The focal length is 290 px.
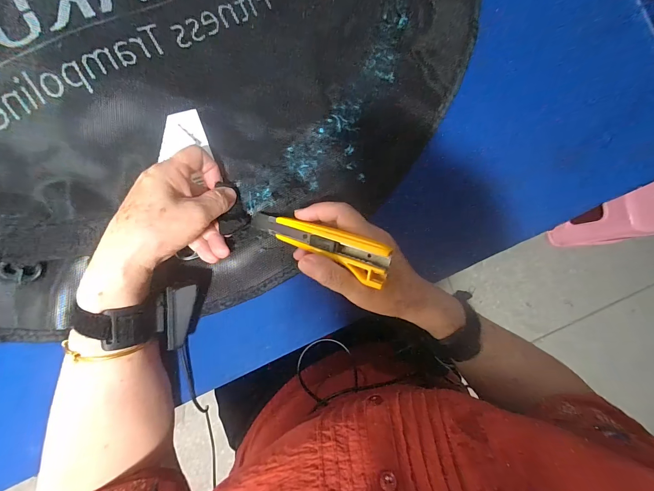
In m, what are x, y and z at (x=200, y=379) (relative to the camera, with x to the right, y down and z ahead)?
(-0.138, 0.146, 0.316)

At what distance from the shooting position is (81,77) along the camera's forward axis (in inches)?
11.49

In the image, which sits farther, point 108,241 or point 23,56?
point 23,56

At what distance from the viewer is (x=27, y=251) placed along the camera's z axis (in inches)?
11.49

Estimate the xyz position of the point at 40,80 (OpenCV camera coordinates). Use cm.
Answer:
(-28.5, -16.4, 28.8)

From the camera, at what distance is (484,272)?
1124 millimetres

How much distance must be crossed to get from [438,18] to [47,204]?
496 millimetres

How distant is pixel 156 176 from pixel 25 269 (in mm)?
182

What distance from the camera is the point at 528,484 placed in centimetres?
19.0

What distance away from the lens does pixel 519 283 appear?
1108mm

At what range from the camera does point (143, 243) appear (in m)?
0.231

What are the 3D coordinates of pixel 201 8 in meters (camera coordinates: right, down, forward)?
(-0.137, -0.260, 0.318)

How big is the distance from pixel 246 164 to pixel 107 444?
289 mm

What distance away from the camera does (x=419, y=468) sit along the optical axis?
0.215 m

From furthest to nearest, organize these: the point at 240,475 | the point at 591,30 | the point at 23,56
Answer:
the point at 591,30 > the point at 23,56 > the point at 240,475

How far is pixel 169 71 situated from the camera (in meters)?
0.314

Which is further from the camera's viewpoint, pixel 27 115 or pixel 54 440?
pixel 27 115

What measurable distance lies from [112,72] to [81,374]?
0.290 meters

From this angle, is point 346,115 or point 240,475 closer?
point 240,475

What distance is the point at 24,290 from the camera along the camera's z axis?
0.961 ft

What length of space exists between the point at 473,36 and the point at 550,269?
1.050 meters

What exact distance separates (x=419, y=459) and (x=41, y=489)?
0.310m

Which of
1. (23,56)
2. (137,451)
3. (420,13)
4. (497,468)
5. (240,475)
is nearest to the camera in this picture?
(497,468)
